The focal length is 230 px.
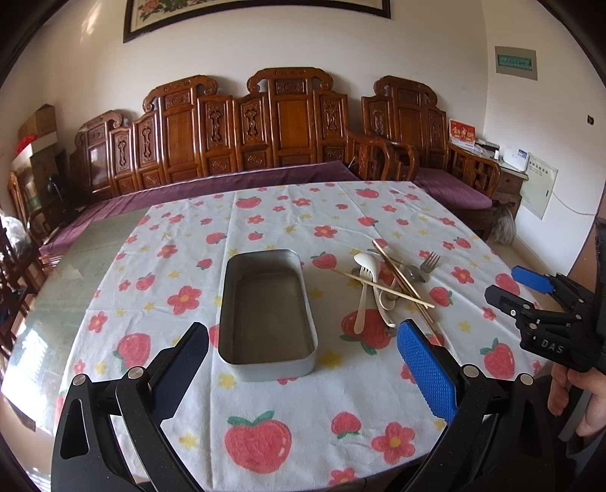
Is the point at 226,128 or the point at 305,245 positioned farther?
the point at 226,128

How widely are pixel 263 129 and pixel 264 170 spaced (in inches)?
10.41

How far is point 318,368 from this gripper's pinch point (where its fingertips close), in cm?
19.6

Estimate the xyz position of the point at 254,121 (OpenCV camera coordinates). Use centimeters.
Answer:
(-28.6, -81.5, 120.3)

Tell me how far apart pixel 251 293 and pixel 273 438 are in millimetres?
244

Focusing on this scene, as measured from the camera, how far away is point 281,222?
0.585 meters

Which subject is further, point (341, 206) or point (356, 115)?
point (356, 115)

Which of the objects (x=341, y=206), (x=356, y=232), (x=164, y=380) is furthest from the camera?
(x=341, y=206)

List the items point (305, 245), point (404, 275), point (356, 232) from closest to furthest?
point (404, 275) < point (305, 245) < point (356, 232)

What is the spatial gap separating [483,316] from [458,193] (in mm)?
953

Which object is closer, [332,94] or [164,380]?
[164,380]

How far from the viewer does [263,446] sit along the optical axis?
0.664 ft

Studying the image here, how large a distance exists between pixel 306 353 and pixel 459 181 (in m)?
1.499

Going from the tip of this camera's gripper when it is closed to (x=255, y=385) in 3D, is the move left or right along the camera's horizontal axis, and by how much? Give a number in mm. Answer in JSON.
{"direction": "left", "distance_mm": 61}

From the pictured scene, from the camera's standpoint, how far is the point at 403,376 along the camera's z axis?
26.8 centimetres

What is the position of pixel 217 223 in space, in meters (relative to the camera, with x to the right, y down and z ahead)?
(-0.226, -0.090, 0.590)

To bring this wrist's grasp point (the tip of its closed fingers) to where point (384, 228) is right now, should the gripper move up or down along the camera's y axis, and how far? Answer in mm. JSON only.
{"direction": "up", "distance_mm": 107}

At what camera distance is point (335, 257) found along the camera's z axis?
1.556 feet

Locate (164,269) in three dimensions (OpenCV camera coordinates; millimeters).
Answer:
(-305, 27, 449)

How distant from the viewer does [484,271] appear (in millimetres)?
423

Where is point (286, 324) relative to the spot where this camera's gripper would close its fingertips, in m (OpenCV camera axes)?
(-0.024, 0.067, 0.216)

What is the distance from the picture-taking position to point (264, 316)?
35.9cm

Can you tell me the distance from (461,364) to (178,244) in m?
0.637

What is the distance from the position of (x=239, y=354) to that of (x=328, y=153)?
4.368 feet

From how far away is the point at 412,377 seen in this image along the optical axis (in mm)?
265

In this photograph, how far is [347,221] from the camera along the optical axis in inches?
23.01

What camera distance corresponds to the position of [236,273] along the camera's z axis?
0.407 m
